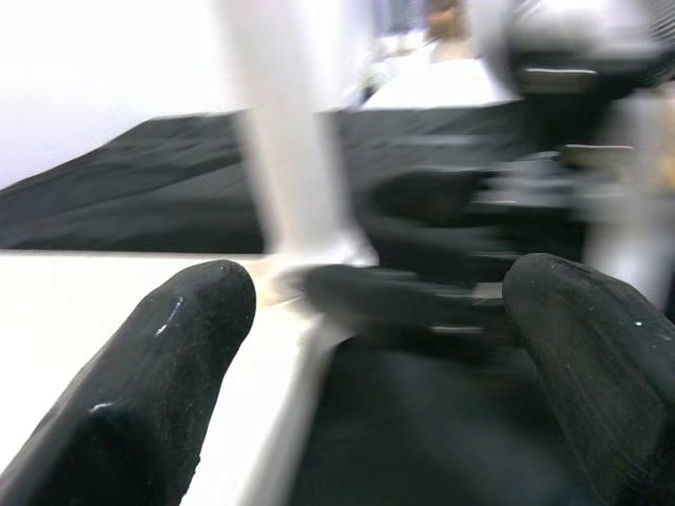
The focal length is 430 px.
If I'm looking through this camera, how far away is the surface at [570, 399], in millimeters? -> Maybe 76 millimeters.
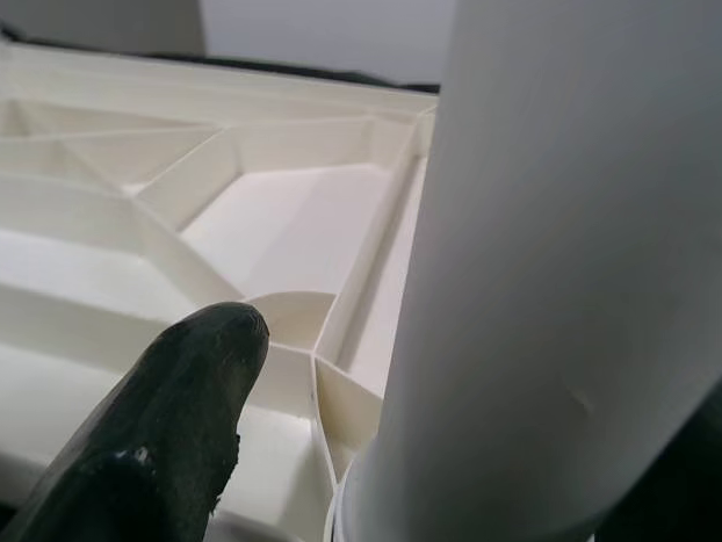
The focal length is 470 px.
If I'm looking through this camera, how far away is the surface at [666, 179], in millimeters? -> Maybe 47 millimeters.
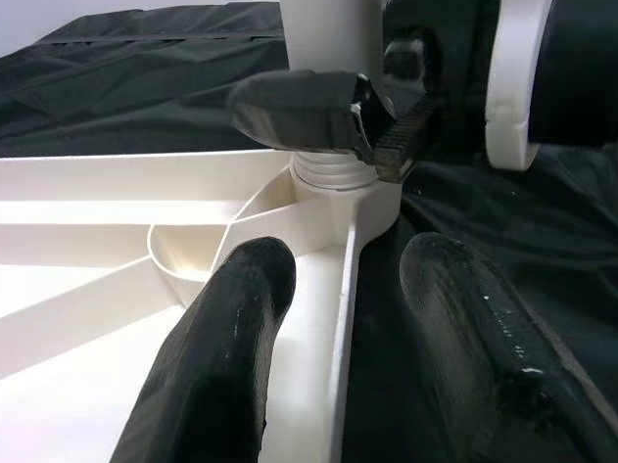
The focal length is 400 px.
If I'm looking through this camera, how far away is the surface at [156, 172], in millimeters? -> Maybe 227 millimeters.
